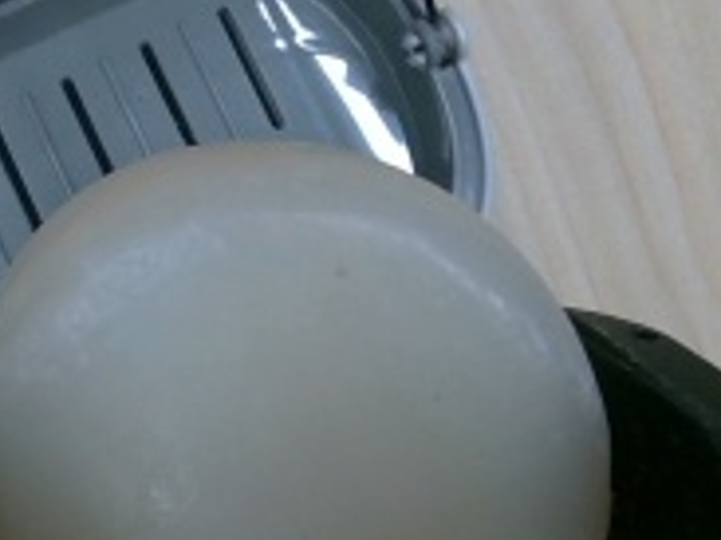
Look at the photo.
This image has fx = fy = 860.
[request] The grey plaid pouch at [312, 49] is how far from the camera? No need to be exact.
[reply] I can't find the grey plaid pouch in this picture.
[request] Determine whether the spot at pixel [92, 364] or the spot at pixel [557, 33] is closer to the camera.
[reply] The spot at pixel [92, 364].
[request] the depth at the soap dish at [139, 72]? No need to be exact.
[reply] About 18 cm.
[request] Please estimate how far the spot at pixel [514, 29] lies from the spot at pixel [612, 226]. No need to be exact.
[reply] About 6 cm.
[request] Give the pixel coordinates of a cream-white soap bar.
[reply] [277, 471]
